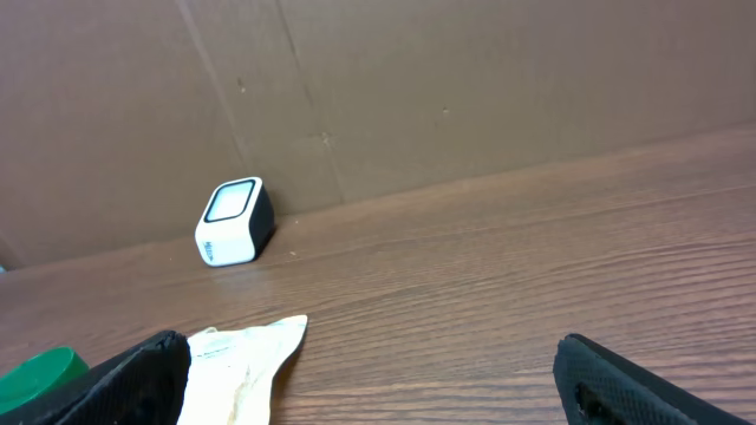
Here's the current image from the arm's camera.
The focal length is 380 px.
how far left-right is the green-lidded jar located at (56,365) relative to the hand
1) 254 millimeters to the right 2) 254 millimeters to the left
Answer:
2) 254 millimeters to the left
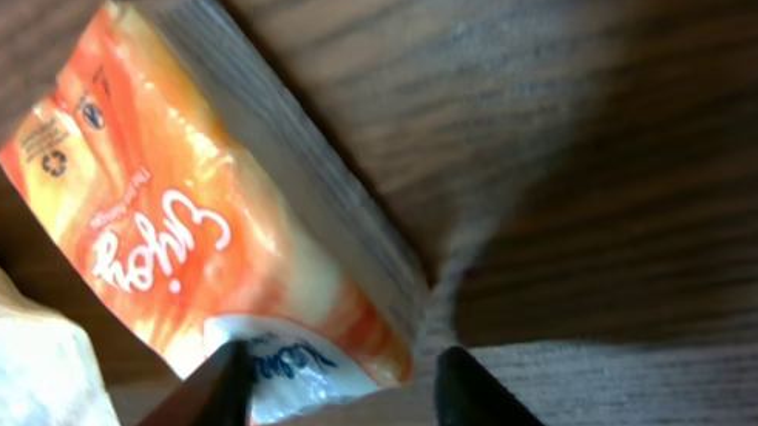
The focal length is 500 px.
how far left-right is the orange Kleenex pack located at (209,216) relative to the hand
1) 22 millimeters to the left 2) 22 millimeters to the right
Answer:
1) 22 millimeters to the left
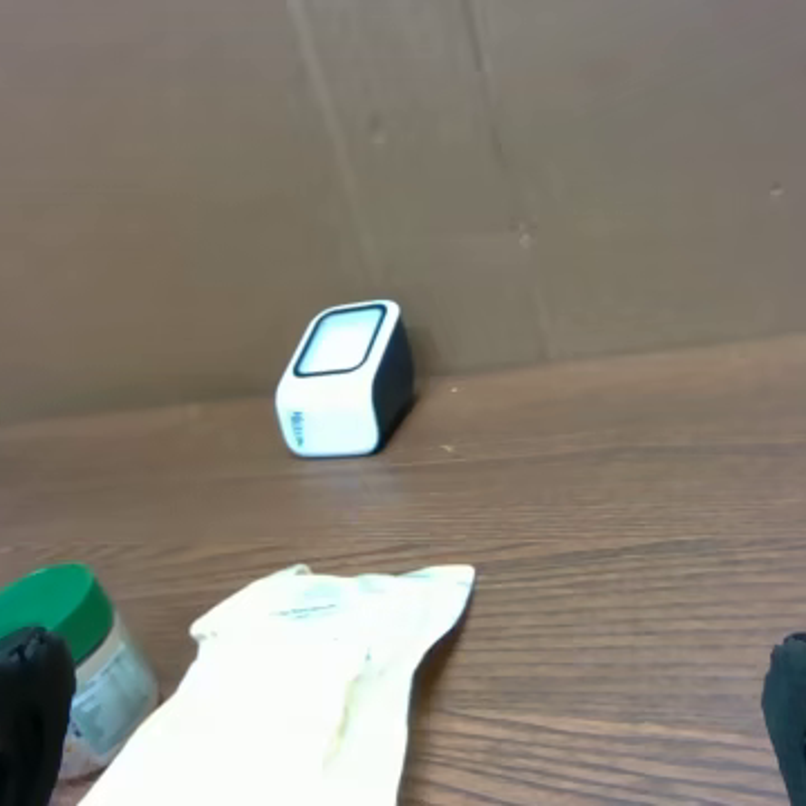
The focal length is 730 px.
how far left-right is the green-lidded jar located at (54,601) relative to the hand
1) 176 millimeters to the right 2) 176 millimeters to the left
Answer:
2) 176 millimeters to the left
